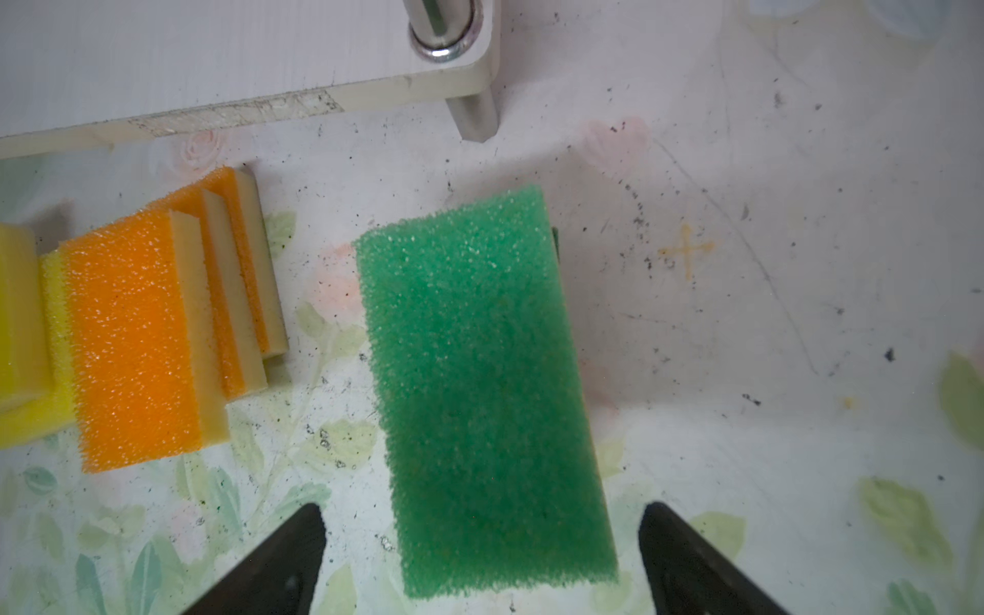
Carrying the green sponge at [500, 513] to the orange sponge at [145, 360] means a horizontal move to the left in the frame.
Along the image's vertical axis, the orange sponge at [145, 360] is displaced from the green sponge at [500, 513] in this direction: up.
